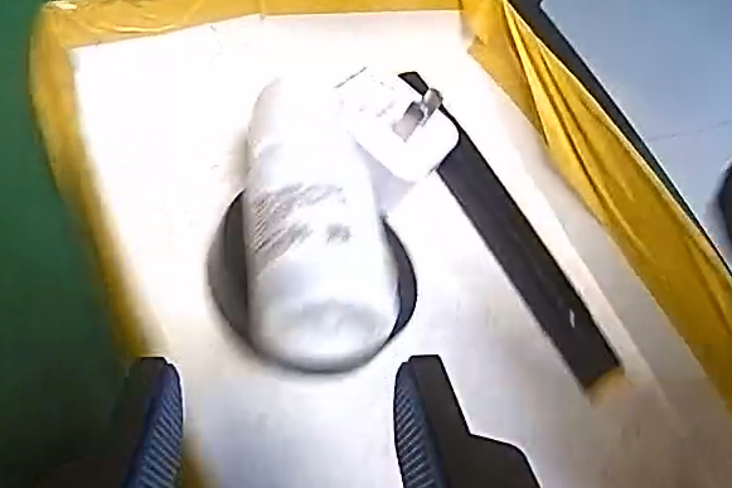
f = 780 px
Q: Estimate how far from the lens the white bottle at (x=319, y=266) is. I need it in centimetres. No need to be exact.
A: roughly 19 cm
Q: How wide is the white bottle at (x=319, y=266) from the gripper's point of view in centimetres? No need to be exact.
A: roughly 3 cm
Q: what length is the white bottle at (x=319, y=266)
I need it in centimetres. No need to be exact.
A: roughly 8 cm
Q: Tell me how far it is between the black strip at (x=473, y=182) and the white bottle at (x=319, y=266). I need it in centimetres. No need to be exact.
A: roughly 12 cm
